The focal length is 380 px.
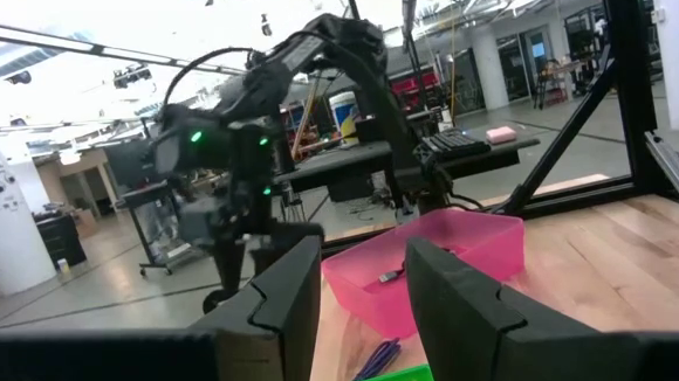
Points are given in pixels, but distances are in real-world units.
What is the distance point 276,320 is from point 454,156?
106.9 cm

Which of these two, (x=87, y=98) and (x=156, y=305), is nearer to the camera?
(x=156, y=305)

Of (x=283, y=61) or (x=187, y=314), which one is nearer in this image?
(x=283, y=61)

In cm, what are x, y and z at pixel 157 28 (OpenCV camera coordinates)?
(-193.0, -171.7, 392.2)

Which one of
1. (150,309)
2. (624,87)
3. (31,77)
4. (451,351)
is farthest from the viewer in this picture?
(31,77)

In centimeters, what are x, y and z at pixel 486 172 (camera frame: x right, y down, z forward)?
(41.4, -5.1, 107.8)

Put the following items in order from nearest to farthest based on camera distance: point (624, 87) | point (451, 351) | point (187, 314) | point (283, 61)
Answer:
point (451, 351) < point (283, 61) < point (624, 87) < point (187, 314)

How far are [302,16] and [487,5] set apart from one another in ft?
6.97

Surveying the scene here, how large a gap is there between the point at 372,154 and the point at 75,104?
15.613ft

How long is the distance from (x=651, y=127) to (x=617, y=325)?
0.41 meters

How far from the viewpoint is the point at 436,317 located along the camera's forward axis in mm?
84

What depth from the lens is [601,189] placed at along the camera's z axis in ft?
2.23

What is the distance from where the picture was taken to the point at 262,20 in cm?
428.5

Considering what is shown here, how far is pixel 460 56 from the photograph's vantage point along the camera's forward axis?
4.41 meters

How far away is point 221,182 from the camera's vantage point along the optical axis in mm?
432

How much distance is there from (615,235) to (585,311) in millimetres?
199

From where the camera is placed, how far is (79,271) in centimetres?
422.2

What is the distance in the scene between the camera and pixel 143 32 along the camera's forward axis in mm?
3850

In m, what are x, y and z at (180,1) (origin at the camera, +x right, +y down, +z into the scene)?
(-1.697, -2.020, 3.959)

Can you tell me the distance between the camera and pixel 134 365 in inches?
1.37

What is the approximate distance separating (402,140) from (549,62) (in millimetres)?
4638

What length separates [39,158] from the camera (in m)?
4.47

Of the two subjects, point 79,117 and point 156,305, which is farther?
point 79,117
